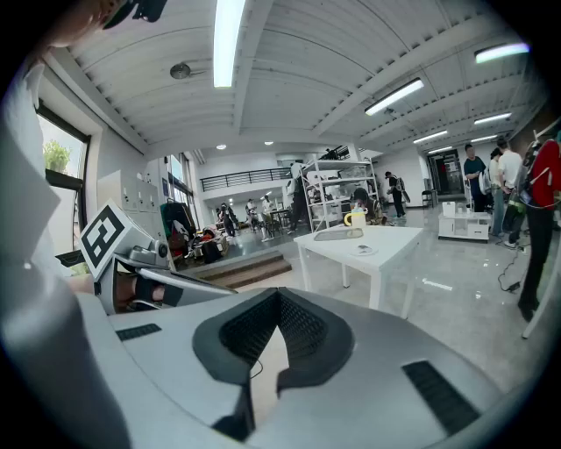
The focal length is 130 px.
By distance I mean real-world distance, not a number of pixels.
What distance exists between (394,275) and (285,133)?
133.43 inches

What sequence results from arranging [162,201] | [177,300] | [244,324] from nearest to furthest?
[244,324] < [177,300] < [162,201]

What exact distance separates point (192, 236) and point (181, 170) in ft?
12.449

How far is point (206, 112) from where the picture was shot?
1715 mm

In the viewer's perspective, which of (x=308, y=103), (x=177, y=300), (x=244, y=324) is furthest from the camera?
(x=308, y=103)

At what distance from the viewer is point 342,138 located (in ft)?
11.097

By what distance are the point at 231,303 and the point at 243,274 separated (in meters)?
2.356

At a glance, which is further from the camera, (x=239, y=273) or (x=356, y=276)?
(x=239, y=273)

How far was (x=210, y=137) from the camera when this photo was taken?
2201mm

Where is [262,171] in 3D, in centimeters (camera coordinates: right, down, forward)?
(-80.0, -219.4, 556.2)

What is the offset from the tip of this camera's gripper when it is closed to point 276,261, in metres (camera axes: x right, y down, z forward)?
(-0.077, 0.722, 2.395)

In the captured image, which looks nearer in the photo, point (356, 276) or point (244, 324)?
point (244, 324)

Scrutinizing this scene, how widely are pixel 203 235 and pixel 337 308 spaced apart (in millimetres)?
3328

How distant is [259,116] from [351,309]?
304.2cm

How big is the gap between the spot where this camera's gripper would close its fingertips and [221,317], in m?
0.054

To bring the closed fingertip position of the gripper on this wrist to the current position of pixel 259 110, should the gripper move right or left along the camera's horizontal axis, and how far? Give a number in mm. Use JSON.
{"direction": "left", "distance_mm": 399}

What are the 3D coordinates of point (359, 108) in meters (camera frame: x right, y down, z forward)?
(1.738, -2.499, 2.131)

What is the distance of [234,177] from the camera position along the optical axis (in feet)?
17.904

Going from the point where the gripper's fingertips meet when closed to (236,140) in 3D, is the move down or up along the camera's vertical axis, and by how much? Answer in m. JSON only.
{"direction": "up", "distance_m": 1.721}

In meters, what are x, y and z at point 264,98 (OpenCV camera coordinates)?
(-0.282, -2.092, 1.769)

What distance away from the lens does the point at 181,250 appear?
7.973 ft

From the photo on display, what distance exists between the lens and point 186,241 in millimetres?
2504

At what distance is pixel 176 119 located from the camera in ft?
5.213

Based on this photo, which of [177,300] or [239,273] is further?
[239,273]

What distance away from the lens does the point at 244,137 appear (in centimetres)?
246.7

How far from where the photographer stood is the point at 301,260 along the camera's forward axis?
1218 millimetres

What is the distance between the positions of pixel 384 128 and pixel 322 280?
14.643 feet
